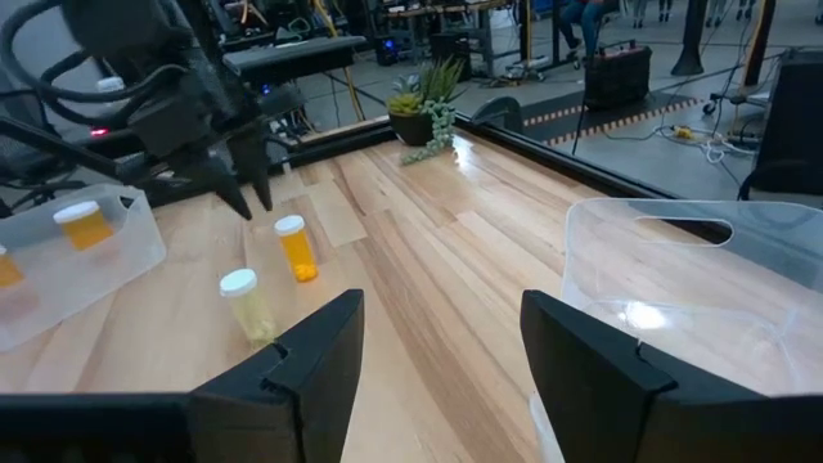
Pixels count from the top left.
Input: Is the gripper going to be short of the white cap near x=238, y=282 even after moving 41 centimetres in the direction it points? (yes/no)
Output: No
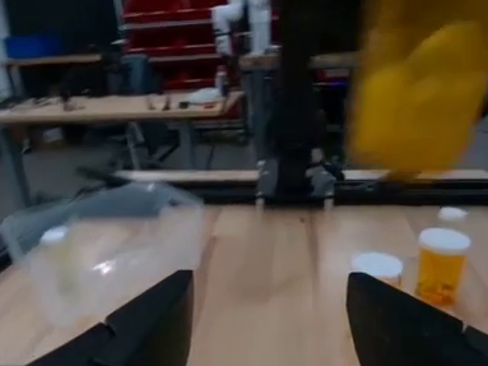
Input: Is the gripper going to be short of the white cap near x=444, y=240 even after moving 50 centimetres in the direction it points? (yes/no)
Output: No
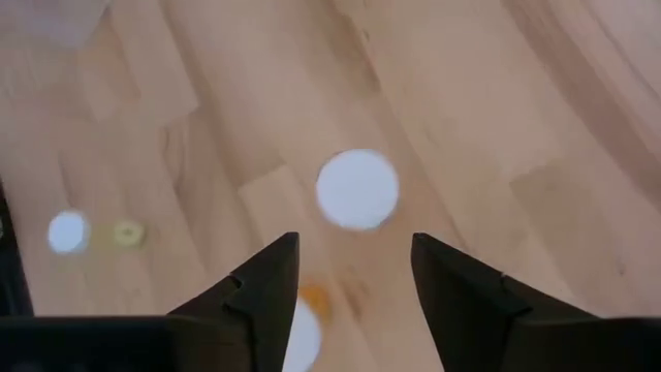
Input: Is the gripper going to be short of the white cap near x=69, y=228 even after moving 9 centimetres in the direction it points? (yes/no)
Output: Yes
